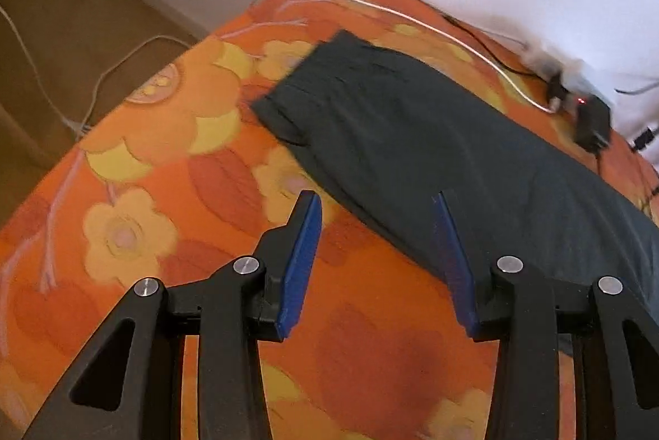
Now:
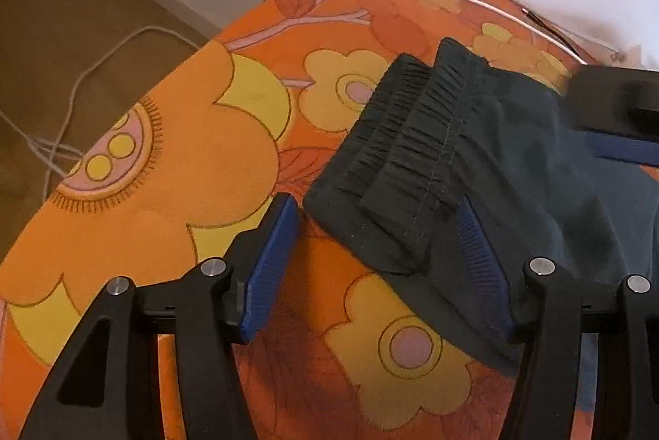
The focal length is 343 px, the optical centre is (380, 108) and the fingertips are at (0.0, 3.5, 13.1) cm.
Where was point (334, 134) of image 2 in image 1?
[271, 81]
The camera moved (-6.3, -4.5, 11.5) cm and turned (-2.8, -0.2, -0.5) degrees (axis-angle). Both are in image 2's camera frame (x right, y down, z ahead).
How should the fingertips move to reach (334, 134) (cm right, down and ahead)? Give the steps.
Same point in image 1: (271, 81)
Lens distortion: small
Without the rotation = (271, 81) rotated by (2.8, 0.2, 0.5) degrees = (272, 63)
Disparity in y = 63 - 134 = -71 px
Pixels from centre = 63 - 108 = -45 px
Depth = (focal length × move down - pixels from centre × move ahead) / disparity = (343 × (-4.5) - (-45) × 11.5) / (-71) = (-1543.5 - (-517.5)) / (-71) = -1026 / (-71) = 14.5 cm
Right of the camera = (x - centre x) × depth / focal length = (334 - 380) × 14.5 / 343 = -1.9 cm
Down from the camera = (y - centre y) × depth / focal length = (134 - 108) × 14.5 / 343 = 1.1 cm
From the fingertips = (right, down, depth) - fingertips = (-1.9, 1.1, 14.5) - (0.0, 3.5, 13.1) = (-1.9, -2.4, 1.4) cm
Would the fingertips close on that exact spot? no
